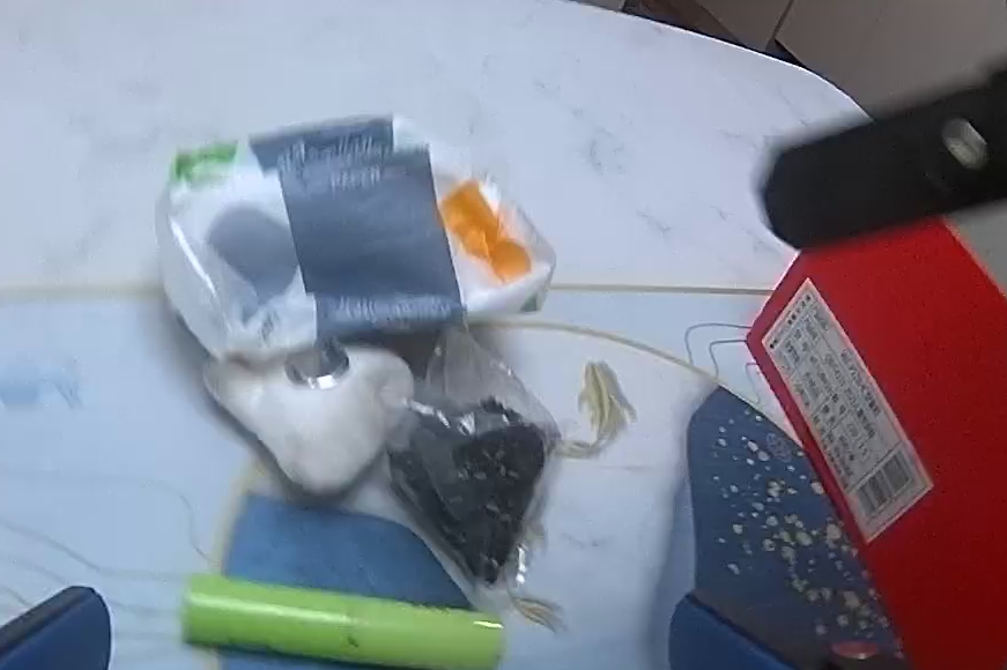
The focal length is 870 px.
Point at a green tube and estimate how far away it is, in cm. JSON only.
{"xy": [224, 611], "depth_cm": 20.1}
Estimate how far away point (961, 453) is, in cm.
23.9
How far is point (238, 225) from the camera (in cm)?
23.9
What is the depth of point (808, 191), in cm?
11.8
